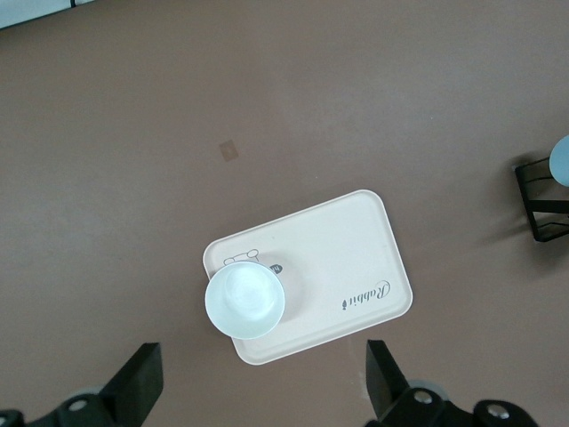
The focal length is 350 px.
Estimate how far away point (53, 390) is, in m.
0.578
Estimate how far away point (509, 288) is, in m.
0.571
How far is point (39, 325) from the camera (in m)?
0.570
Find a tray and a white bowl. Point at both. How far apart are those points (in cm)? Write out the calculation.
Tray: pixel (332, 253), depth: about 56.3 cm
White bowl: pixel (244, 294), depth: about 55.1 cm
Difference across the image: about 15.7 cm
Depth difference = 56.3 - 55.1 = 1.2 cm
Distance = sqrt(difference across the image^2 + depth difference^2) = sqrt(15.7^2 + 1.2^2) = 15.7 cm
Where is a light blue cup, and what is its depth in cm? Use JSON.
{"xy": [556, 156], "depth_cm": 47.9}
